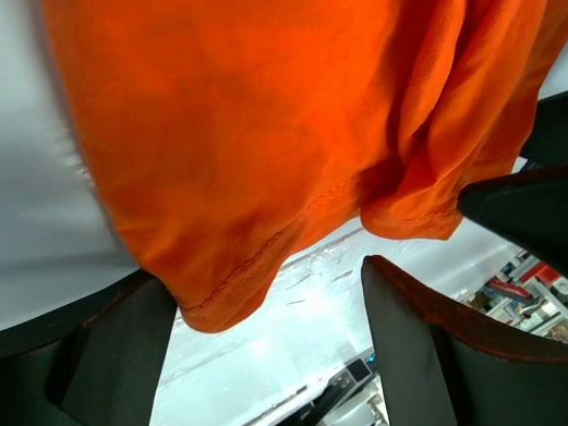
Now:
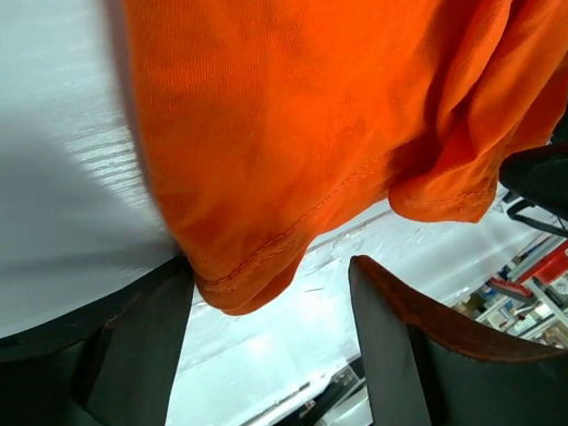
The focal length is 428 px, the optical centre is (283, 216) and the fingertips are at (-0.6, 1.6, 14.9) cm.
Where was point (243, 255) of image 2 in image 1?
[214, 284]
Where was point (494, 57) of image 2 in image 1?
[445, 89]
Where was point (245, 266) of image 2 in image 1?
[217, 294]
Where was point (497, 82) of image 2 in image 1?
[451, 111]
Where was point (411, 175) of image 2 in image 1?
[379, 196]
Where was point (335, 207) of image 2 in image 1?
[304, 229]
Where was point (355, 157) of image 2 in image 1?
[319, 183]
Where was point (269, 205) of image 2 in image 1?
[234, 233]
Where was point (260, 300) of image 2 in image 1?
[232, 323]
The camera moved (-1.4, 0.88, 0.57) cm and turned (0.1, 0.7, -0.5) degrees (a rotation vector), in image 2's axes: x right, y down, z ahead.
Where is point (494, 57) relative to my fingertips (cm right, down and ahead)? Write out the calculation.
Same point in image 1: (445, 89)
Lens distortion: small
Without the rotation = (445, 89) rotated by (-0.1, -0.7, 0.5) degrees = (440, 92)
Disparity in x = 440 - 494 = -54 px
Pixels from centre = 440 - 283 = 157 px
Depth = (focal length × move right - pixels from centre × move ahead) / disparity = (428 × (-1.4) - 157 × 0.57) / (-54) = (-599.2 - 89.49) / (-54) = -688.69 / (-54) = 12.8 cm
Right of the camera = (x - centre x) × depth / focal length = (494 - 283) × 12.8 / 428 = 6.3 cm
Down from the camera = (y - centre y) × depth / focal length = (57 - 216) × 12.8 / 428 = -4.8 cm
Offset = (right, down, depth) - fingertips = (6.3, -4.8, 12.8) - (-0.6, 1.6, 14.9) = (6.9, -6.4, -2.1) cm
Between the fingers? no
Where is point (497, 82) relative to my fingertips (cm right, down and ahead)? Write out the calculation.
Same point in image 1: (451, 111)
Lens distortion: small
Without the rotation = (451, 111) rotated by (-0.1, -0.7, 0.5) degrees = (446, 114)
Disparity in x = 446 - 497 = -51 px
Pixels from centre = 446 - 283 = 163 px
Depth = (focal length × move right - pixels from centre × move ahead) / disparity = (428 × (-1.4) - 163 × 0.57) / (-51) = (-599.2 - 92.91) / (-51) = -692.11 / (-51) = 13.6 cm
Right of the camera = (x - centre x) × depth / focal length = (497 - 283) × 13.6 / 428 = 6.8 cm
Down from the camera = (y - centre y) × depth / focal length = (82 - 216) × 13.6 / 428 = -4.3 cm
Offset = (right, down, depth) - fingertips = (6.8, -4.3, 13.6) - (-0.6, 1.6, 14.9) = (7.4, -5.9, -1.3) cm
Between the fingers? no
